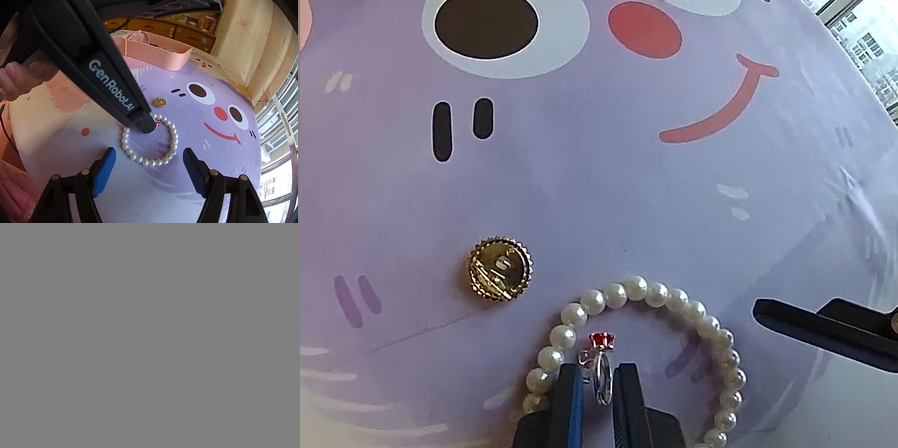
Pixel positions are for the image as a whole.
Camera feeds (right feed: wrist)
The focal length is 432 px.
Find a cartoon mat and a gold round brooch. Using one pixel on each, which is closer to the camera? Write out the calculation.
Cartoon mat: at (592, 110), depth: about 15.0 cm
Gold round brooch: at (501, 269), depth: about 12.6 cm
Comparison: 12.6 < 15.0
Answer: gold round brooch
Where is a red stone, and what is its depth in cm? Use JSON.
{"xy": [601, 340], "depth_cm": 13.2}
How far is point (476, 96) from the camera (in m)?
0.139
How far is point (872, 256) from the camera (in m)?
0.179
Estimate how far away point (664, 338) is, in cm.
14.2
